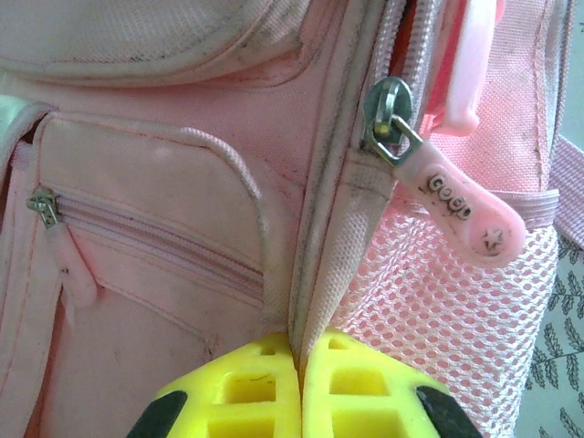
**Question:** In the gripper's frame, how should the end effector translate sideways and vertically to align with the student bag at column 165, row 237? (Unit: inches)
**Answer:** 1.6 in left and 0.8 in up

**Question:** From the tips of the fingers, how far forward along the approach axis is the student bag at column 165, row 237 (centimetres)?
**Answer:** approximately 2.2 cm

